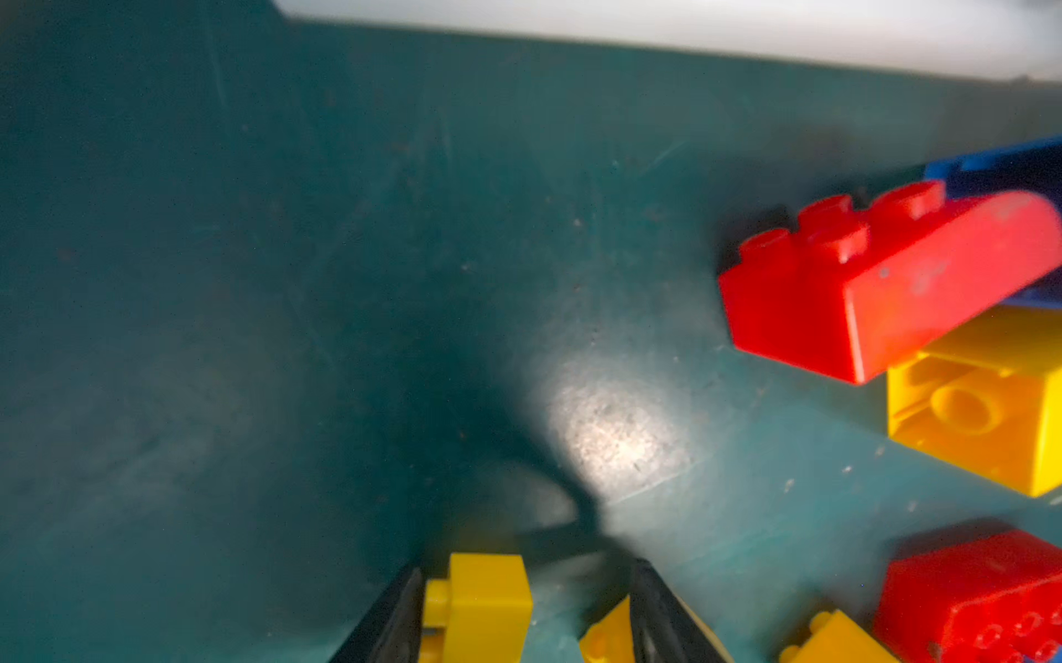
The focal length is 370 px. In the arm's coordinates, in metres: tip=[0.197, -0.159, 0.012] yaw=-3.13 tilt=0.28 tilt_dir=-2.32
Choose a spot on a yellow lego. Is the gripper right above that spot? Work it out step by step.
Yellow lego: pixel (489, 601)
Spot straight below the gripper: (522, 566)
Error right in the picture ≈ -0.009 m
Error up in the picture ≈ 0.003 m
Picture right, in the arm's axes = (cos(yaw), sin(yaw)) = (cos(-3.13), sin(-3.13)) = (-1.000, -0.012)
Picture up, in the arm's axes = (-sin(yaw), cos(yaw)) = (0.012, -1.000)
Move = error right * picture right + error up * picture up = -0.009 * (-1.000, -0.012) + 0.003 * (0.012, -1.000) = (0.009, -0.003) m
Goal = tip + move = (0.197, -0.159) + (0.009, -0.003) = (0.206, -0.162) m
Length of the move = sqrt(0.009^2 + (-0.003)^2) = 0.009 m
Lined up (within 0.02 m)? 0.009 < 0.02, so yes
